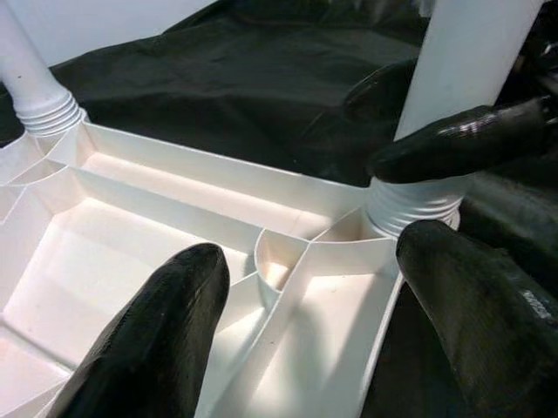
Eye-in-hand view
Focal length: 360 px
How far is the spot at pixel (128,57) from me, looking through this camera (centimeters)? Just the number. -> 46.5
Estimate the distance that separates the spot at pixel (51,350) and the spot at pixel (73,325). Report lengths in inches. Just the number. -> 0.7
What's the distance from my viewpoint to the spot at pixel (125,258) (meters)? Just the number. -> 0.241
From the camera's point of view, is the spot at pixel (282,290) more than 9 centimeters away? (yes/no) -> Yes.
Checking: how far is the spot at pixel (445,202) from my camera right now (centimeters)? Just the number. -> 18.9
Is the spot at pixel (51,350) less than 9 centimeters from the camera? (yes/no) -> No.
